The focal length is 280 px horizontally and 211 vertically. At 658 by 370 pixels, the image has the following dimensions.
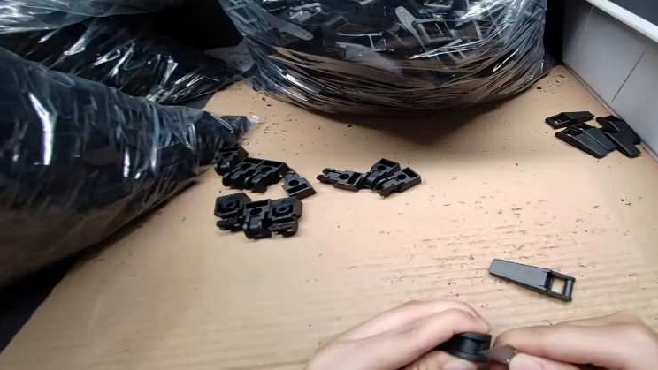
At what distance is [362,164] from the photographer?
0.897 ft

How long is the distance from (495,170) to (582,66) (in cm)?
24.9

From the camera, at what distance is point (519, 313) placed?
0.150 metres

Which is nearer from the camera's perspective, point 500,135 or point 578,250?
point 578,250

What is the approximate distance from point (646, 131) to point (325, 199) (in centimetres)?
31.8

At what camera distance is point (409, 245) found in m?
0.209

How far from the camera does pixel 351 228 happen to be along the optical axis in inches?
9.34

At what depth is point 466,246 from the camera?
0.192 metres

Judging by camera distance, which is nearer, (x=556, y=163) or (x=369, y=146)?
(x=556, y=163)

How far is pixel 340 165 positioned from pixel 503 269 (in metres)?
0.185

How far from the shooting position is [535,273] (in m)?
0.151

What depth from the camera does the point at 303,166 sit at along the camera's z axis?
299 millimetres

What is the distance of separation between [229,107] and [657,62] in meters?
0.453

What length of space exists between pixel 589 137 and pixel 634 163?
0.054m

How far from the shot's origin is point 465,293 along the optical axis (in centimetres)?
17.1

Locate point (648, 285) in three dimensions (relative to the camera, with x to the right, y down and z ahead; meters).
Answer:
(0.201, 0.094, 0.123)

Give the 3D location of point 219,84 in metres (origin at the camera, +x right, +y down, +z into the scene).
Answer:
(-0.123, -0.165, 0.434)

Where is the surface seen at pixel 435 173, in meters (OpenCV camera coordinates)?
(0.091, -0.014, 0.246)

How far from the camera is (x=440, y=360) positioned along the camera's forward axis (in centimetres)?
11.7

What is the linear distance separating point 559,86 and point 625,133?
0.444ft

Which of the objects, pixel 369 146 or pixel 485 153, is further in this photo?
pixel 369 146
